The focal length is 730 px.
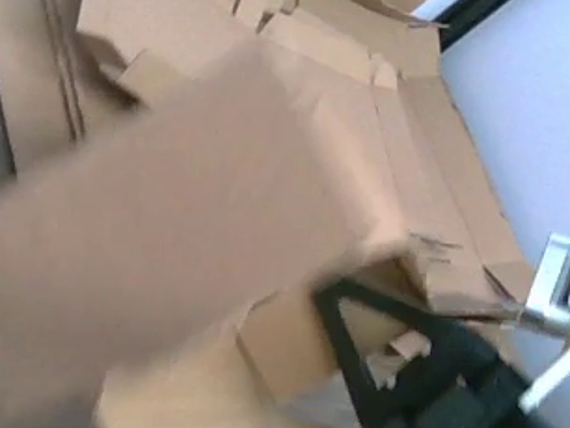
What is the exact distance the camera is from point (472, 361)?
32.1 cm

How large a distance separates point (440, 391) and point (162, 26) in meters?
0.37

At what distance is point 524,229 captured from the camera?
2.856 feet

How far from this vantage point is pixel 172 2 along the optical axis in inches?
23.84

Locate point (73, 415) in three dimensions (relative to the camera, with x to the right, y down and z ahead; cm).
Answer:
(-11.5, 11.0, 37.9)

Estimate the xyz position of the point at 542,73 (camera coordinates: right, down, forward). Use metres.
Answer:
(0.285, -0.154, 0.885)

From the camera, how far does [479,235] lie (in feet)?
2.69

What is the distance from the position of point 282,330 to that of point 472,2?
680 millimetres

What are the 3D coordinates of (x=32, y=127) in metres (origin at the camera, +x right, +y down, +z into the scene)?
(-0.164, -0.057, 0.464)

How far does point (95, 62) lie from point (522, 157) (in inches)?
21.35

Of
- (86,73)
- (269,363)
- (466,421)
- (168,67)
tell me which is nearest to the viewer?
(466,421)

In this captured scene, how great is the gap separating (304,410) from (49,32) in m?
0.33

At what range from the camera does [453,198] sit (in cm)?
82.8

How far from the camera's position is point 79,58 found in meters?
0.52

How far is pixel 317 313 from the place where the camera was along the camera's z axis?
362mm

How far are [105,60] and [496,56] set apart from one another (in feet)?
1.95

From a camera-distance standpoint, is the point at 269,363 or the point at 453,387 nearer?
the point at 453,387

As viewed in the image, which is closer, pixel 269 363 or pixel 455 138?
pixel 269 363

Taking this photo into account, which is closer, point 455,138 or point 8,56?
point 8,56

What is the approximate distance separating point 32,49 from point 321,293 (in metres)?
0.28

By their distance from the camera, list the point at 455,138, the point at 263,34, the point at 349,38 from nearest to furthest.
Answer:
the point at 263,34 → the point at 349,38 → the point at 455,138

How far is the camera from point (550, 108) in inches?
34.42

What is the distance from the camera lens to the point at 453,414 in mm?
301
